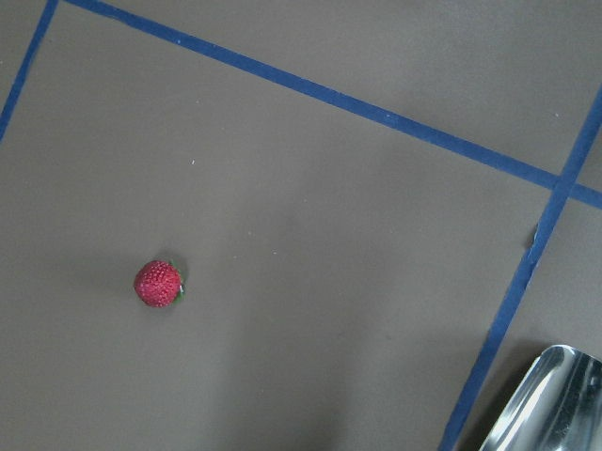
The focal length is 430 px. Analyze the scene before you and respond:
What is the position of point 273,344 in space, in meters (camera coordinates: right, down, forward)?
(-0.020, 0.085, 0.306)

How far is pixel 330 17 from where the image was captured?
30.5 centimetres

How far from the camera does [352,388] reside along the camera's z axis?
0.297 m

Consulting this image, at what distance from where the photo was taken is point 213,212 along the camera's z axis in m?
0.315

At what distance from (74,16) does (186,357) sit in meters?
0.275

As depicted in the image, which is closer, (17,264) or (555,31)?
(555,31)

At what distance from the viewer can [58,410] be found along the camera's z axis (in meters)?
0.331

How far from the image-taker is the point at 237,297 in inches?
12.24

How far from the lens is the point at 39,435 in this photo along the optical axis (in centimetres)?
33.3

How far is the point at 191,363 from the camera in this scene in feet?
1.035

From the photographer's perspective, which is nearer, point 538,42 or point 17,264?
point 538,42

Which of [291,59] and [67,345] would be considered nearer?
[291,59]

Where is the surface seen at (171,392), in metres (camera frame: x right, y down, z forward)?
(-0.095, 0.123, 0.317)

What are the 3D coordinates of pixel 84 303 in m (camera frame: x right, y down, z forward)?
(-0.165, 0.060, 0.329)

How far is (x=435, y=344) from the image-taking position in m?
0.290

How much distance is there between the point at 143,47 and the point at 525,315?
0.329 m

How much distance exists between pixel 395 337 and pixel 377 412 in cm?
5.3

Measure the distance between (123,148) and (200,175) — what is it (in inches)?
2.54

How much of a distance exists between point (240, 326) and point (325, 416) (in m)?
0.086

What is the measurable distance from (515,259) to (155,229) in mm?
251

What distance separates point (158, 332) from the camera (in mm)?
320
